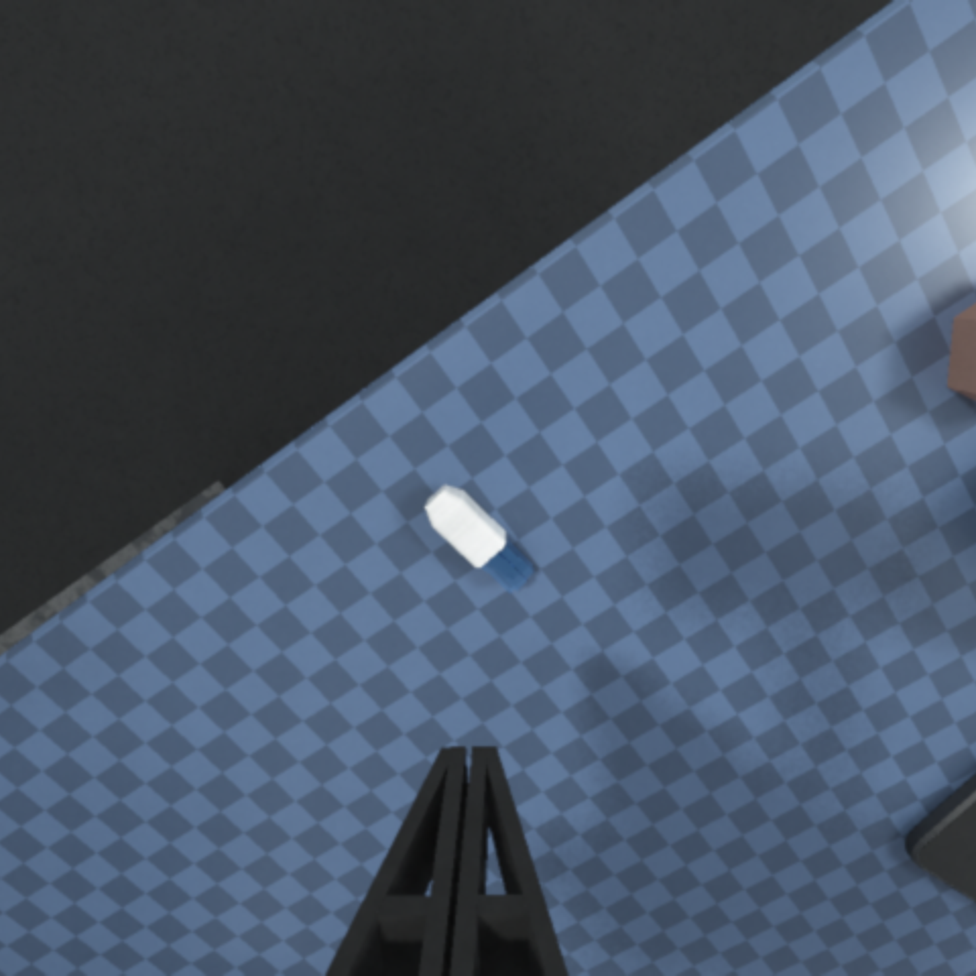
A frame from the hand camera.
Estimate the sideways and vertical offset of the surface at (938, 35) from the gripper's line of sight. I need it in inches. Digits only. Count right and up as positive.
[+5.0, +5.8]
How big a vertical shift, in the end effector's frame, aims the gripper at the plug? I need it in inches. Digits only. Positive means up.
+0.1
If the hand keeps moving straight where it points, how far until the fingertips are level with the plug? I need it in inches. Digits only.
3.9
